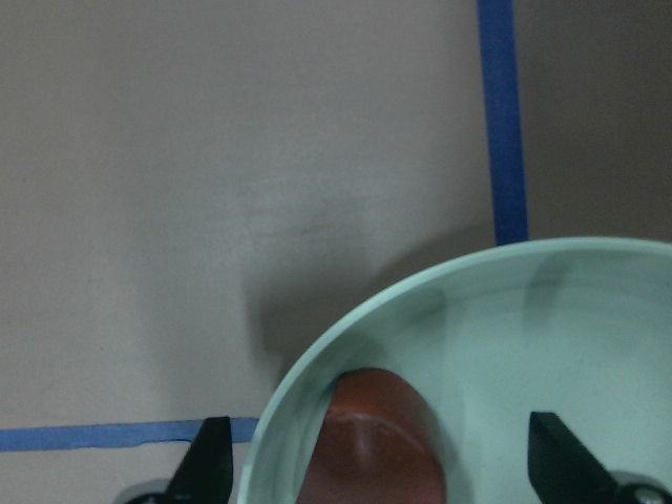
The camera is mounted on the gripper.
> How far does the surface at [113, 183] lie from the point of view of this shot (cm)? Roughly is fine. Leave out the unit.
17
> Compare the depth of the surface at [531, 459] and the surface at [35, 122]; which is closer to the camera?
surface at [531, 459]
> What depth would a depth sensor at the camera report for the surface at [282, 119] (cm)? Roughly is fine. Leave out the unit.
15
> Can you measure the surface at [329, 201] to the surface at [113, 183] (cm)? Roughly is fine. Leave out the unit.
7
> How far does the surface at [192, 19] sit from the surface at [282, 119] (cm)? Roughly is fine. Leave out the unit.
4
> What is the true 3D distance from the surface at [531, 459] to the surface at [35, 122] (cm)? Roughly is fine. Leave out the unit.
19
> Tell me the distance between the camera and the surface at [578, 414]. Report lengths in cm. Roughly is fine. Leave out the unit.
15
